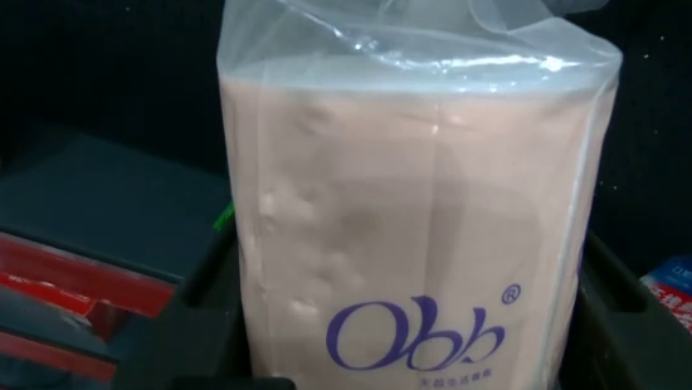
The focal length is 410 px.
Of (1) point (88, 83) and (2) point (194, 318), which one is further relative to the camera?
(1) point (88, 83)

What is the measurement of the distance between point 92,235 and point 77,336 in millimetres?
413

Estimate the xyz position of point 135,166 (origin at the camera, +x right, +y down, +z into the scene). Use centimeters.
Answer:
(-23.3, -3.1, 46.7)

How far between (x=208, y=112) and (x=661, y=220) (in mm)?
530

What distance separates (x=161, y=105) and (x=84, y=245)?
0.17 metres

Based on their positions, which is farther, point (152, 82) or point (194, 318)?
point (152, 82)

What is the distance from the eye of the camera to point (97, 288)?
397 millimetres

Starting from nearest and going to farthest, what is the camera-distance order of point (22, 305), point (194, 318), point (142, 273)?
point (194, 318) < point (142, 273) < point (22, 305)

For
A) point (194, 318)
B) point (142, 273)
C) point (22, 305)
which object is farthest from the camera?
point (22, 305)

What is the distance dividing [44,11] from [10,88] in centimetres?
10.7

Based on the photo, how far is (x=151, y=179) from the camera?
0.46 m

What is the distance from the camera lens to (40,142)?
1.512 feet

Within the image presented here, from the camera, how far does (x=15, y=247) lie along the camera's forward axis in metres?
0.39

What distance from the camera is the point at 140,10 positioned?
413 millimetres

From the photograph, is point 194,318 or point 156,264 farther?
point 156,264

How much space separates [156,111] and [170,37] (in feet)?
0.28

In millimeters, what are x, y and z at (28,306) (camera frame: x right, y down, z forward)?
(-532, 187, 710)

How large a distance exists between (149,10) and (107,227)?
216 mm

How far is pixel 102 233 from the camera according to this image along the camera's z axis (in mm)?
408

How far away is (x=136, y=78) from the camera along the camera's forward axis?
449 millimetres

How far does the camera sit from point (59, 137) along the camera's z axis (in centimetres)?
47.1

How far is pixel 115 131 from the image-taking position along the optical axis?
0.48 m

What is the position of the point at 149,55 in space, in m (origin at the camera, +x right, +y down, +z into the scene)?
(-0.203, -0.144, 0.436)
